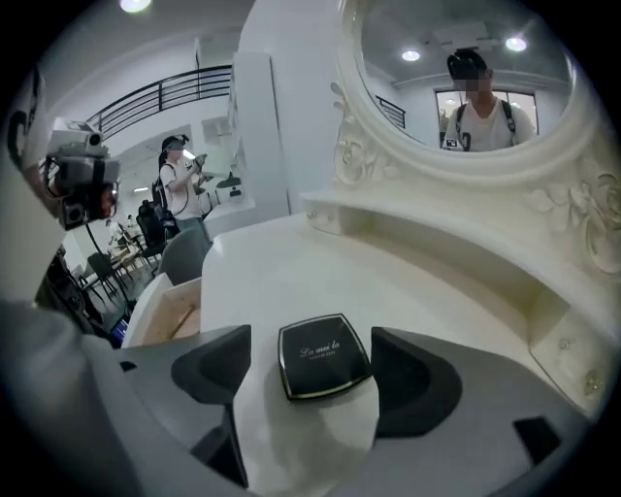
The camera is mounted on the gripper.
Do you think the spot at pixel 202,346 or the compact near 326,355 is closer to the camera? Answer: spot at pixel 202,346
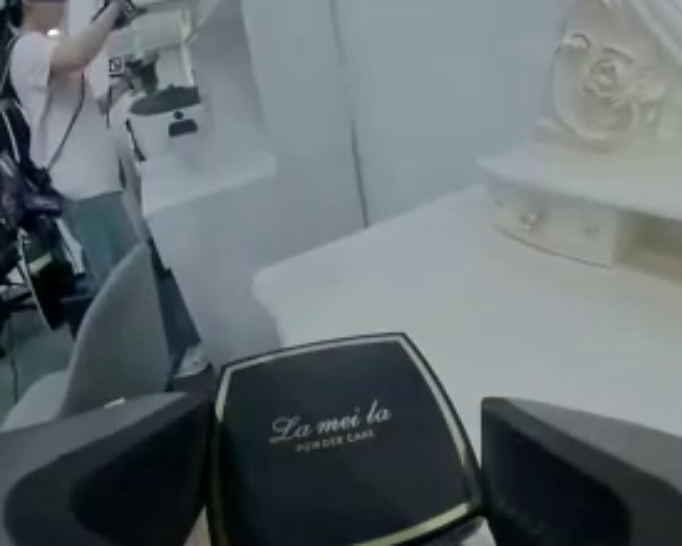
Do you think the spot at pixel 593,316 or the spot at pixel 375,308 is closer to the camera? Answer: spot at pixel 593,316
